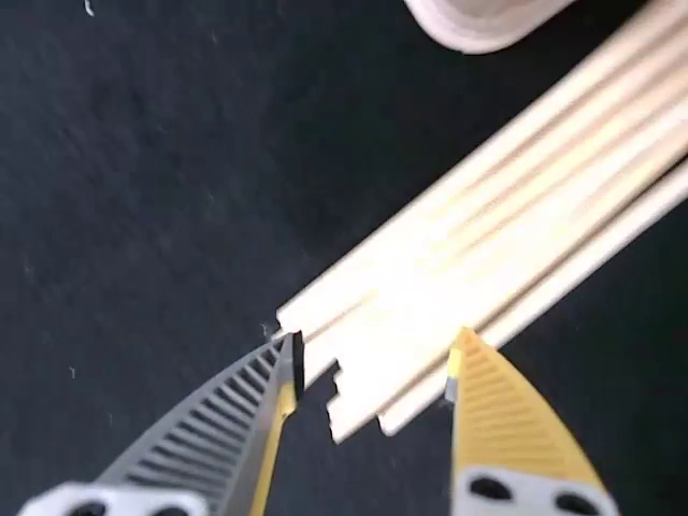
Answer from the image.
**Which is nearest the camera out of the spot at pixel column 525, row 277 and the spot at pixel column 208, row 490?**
spot at pixel column 208, row 490

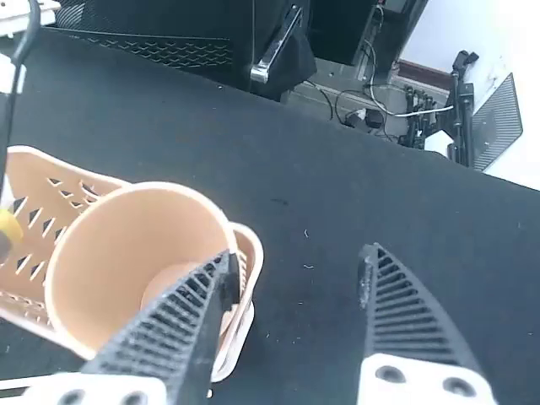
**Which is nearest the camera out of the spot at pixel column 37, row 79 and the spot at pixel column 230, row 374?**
spot at pixel column 230, row 374

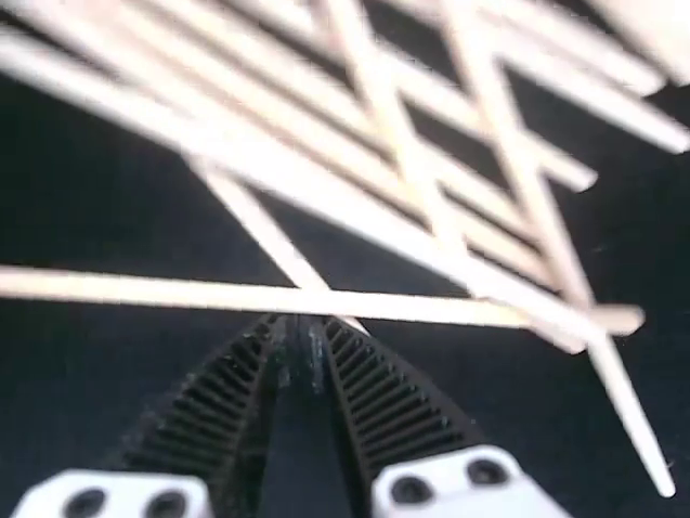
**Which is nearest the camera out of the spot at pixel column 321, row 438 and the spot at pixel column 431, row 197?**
spot at pixel column 431, row 197

